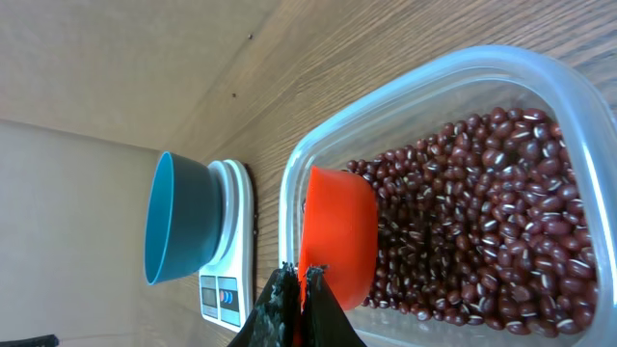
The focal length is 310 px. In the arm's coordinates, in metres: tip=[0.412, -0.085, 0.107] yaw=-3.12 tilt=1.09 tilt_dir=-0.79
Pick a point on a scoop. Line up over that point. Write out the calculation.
Scoop: at (339, 232)
Where the gripper would land: (460, 277)
Offset right in the image ≈ -0.007 m
Offset up in the image ≈ 0.017 m
Image right, in the arm's axes = (cos(yaw), sin(yaw)) = (cos(-3.12), sin(-3.12)) = (-1.000, -0.022)
Image up, in the arm's axes = (-sin(yaw), cos(yaw)) = (0.022, -1.000)
Move = offset right * image right + offset up * image up = -0.007 * (-1.000, -0.022) + 0.017 * (0.022, -1.000) = (0.007, -0.017) m
Goal = tip + move = (0.412, -0.085) + (0.007, -0.017) = (0.419, -0.102) m
Distance to move = sqrt(0.007^2 + (-0.017)^2) = 0.018 m
Lined up before moving (within 0.02 m)? 0.018 < 0.02, so yes
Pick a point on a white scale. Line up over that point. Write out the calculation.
White scale: at (226, 275)
Where the gripper would land: (460, 277)
Offset right in the image ≈ -0.309 m
Offset up in the image ≈ -0.011 m
Image right, in the arm's axes = (cos(yaw), sin(yaw)) = (cos(-3.12), sin(-3.12)) = (-1.000, -0.022)
Image up, in the arm's axes = (-sin(yaw), cos(yaw)) = (0.022, -1.000)
Move = offset right * image right + offset up * image up = -0.309 * (-1.000, -0.022) + (-0.011) * (0.022, -1.000) = (0.309, 0.018) m
Goal = tip + move = (0.412, -0.085) + (0.309, 0.018) = (0.721, -0.067) m
Distance to move = sqrt(0.309^2 + 0.018^2) = 0.310 m
Lined up before moving (within 0.02 m)? 0.310 >= 0.02, so no
